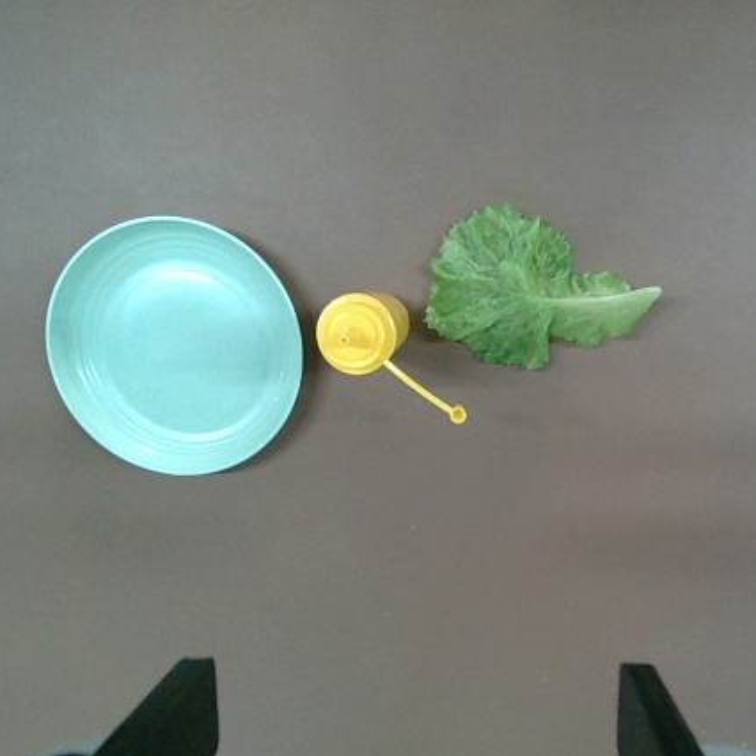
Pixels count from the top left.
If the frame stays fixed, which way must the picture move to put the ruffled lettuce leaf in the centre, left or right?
Left.
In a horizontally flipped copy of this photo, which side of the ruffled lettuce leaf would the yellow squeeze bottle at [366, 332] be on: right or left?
Right.
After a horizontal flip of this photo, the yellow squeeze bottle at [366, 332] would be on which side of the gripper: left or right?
Right.
